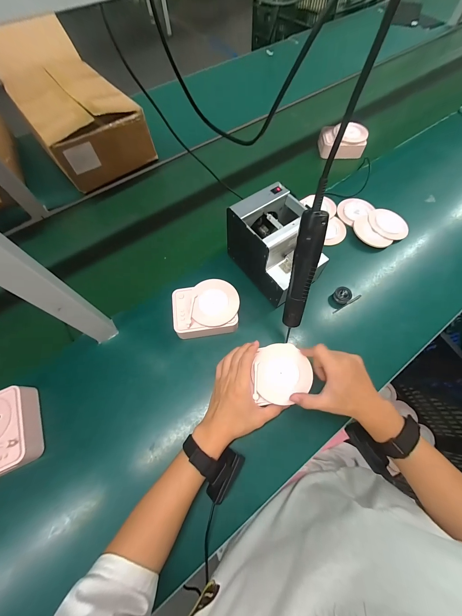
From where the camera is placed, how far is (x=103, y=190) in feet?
2.233

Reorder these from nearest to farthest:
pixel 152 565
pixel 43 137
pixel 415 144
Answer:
pixel 152 565 < pixel 43 137 < pixel 415 144

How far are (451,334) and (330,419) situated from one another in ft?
2.535

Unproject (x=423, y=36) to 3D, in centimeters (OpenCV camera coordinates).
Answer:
(83.8, -118.1, 100.6)

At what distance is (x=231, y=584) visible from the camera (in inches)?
9.40

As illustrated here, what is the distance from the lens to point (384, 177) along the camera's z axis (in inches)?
29.52

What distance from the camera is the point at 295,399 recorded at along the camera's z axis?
358 millimetres

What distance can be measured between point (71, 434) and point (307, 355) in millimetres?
683

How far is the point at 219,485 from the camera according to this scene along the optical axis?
0.347 meters

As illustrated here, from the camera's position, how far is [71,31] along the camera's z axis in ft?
2.249

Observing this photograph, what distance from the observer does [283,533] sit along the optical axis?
0.294 m

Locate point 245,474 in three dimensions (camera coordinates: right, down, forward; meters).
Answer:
(0.026, 0.285, 0.396)

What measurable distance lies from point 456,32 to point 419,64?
169mm

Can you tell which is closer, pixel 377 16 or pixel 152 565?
pixel 152 565

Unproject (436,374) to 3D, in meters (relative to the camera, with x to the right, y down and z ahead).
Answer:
(0.786, 0.255, 0.881)

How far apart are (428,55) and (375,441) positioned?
1663 mm

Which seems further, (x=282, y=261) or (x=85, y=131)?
(x=85, y=131)

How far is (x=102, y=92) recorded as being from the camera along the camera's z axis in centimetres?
62.9

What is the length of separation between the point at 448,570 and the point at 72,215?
87.4 centimetres

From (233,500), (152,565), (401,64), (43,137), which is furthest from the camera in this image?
(401,64)

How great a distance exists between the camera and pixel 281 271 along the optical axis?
1.492 feet

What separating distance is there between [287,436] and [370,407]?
0.495 ft

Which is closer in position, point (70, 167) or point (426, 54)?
point (70, 167)
